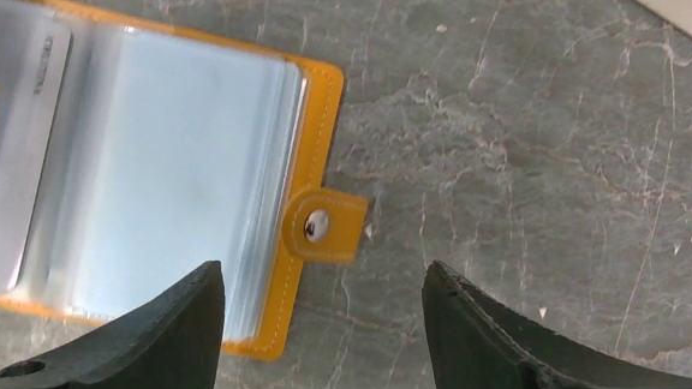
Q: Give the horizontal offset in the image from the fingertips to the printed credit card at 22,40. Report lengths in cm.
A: left by 9.3 centimetres
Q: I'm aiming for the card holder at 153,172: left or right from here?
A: left
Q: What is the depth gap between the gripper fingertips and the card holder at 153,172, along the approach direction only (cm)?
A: 3.4 centimetres
